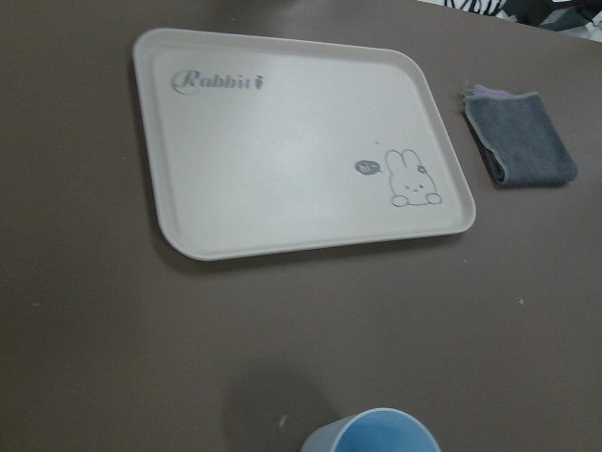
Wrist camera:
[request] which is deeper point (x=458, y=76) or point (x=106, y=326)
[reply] Point (x=458, y=76).
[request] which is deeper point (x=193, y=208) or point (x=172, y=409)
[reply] Point (x=193, y=208).
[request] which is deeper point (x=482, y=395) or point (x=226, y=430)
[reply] Point (x=482, y=395).
